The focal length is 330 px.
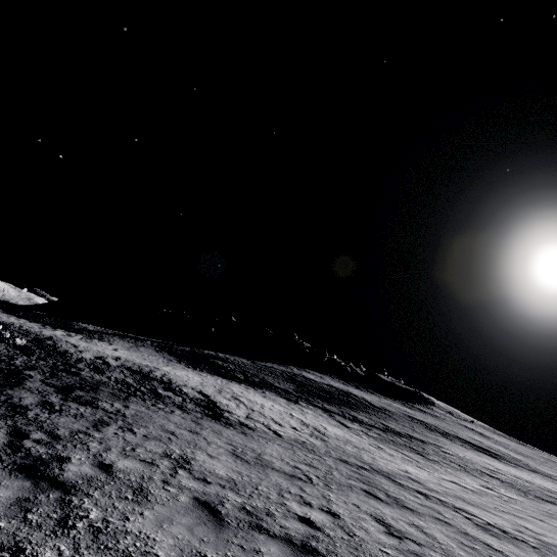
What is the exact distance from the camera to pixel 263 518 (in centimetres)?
611

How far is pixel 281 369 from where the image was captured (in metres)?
52.1

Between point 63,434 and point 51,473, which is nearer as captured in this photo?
point 51,473

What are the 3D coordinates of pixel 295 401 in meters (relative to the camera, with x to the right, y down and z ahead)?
(1.76, 12.14, 32.38)

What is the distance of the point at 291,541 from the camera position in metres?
5.53

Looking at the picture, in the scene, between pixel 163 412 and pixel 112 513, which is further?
pixel 163 412

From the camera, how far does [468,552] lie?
713 centimetres

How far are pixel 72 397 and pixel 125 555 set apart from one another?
1024cm

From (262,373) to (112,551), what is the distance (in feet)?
131

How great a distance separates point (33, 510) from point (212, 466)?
4274mm

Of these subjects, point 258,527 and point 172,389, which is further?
point 172,389

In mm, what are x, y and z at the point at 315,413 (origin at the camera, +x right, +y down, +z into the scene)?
(3167, 11544, 28023)

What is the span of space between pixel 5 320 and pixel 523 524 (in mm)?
35215

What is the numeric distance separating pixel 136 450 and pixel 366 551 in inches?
220

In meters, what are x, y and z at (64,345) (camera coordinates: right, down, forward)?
(-15.40, 4.98, 24.29)

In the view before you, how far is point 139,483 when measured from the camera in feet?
20.7

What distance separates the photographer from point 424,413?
5703cm

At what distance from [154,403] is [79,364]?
26.7 feet

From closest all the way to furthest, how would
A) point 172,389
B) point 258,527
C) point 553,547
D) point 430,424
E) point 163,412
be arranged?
point 258,527, point 553,547, point 163,412, point 172,389, point 430,424

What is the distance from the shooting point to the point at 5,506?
469 centimetres

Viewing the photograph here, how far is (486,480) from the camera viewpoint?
65.7 feet

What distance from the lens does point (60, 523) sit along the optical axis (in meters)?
4.54

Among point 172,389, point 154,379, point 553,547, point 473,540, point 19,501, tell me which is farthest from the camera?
point 154,379
